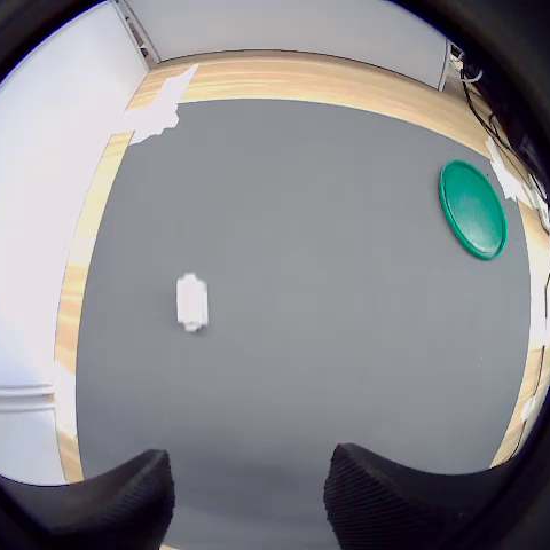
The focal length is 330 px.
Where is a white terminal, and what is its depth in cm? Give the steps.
Position in the image: (190, 303)
Opposite edges: (191, 273), (191, 331)
Size in pixels = 331 − 273 = 58 px
Actual size ≈ 3.3 cm
Depth = focal length × actual size / size in pixels = 330 × 3.3 / 58 = 18.8 cm
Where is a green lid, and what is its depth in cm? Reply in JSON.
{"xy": [472, 207], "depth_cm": 17.9}
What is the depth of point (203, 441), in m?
0.179
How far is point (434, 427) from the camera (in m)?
0.156
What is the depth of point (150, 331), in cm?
19.9
